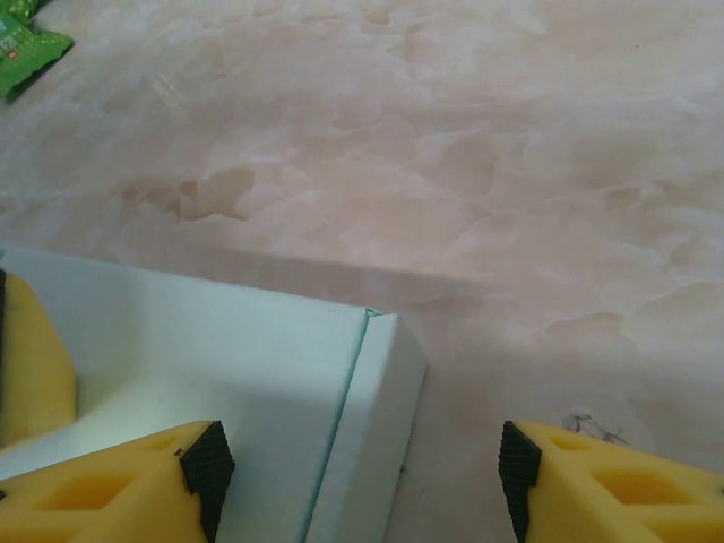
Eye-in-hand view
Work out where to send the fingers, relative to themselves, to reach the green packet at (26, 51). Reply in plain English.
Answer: The move is 8.9 inches left, 3.1 inches up and 10.4 inches forward.
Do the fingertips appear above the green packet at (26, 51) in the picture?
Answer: No.
